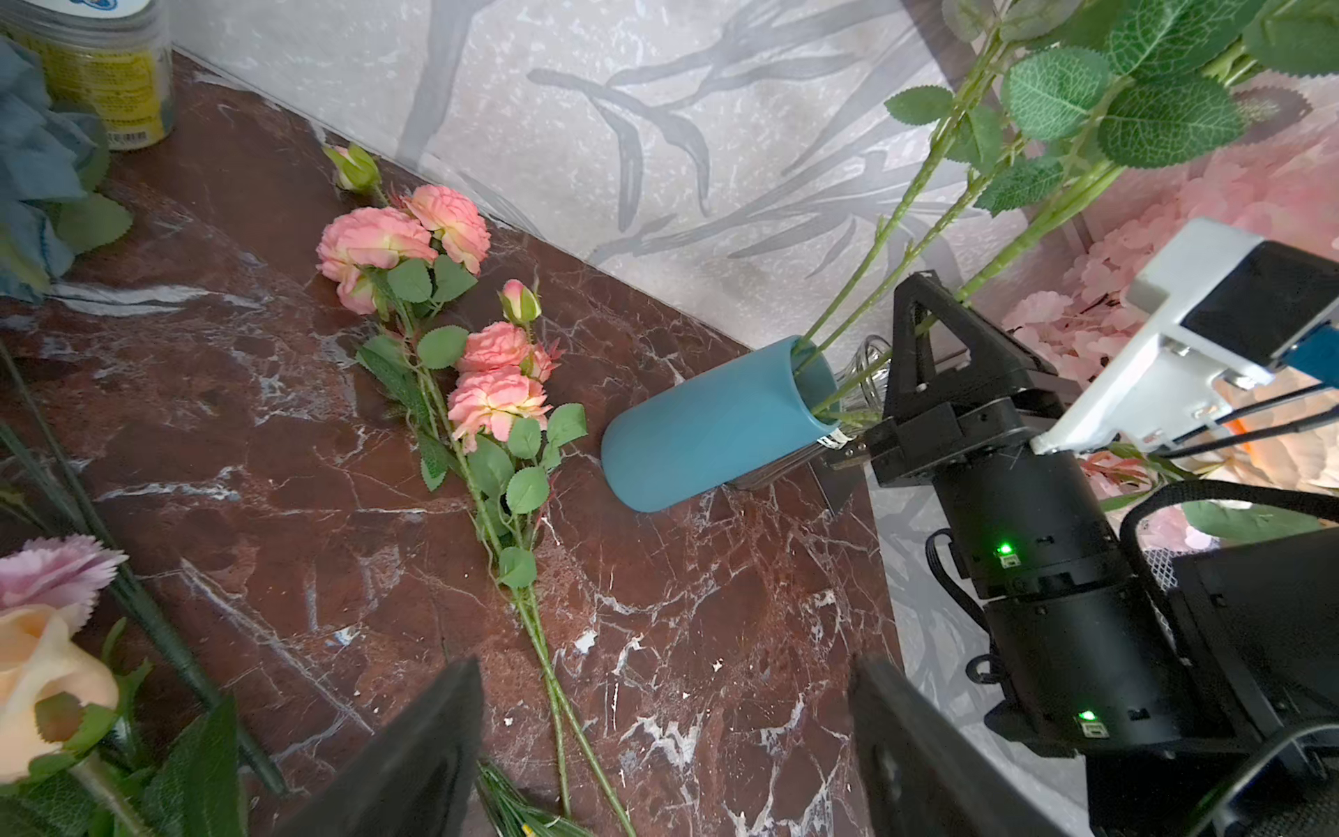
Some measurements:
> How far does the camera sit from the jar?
About 24.8 cm from the camera.
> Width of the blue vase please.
Just about 8.3 cm.
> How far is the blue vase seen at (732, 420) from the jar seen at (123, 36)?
I'd say 40.2 cm.
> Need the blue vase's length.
Best guess, 21.8 cm.
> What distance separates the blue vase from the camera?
Roughly 35.0 cm.
